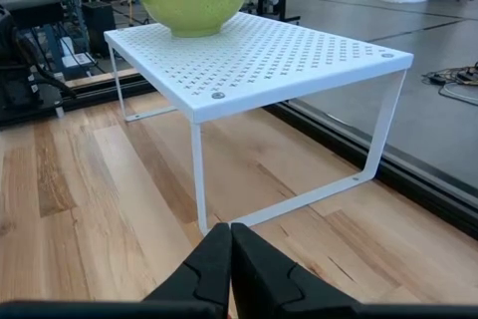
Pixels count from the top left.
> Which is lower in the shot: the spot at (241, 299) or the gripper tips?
In the shot, the spot at (241, 299) appears lower than the gripper tips.
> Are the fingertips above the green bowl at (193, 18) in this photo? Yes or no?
No.
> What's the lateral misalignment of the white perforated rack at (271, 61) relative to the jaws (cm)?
5.5 cm right, more or less.
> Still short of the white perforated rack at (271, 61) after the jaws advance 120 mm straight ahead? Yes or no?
yes
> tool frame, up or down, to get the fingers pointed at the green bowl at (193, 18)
Shift up.
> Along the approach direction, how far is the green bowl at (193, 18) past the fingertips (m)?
About 0.314 m along the axis.
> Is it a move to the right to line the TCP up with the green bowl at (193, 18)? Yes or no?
no
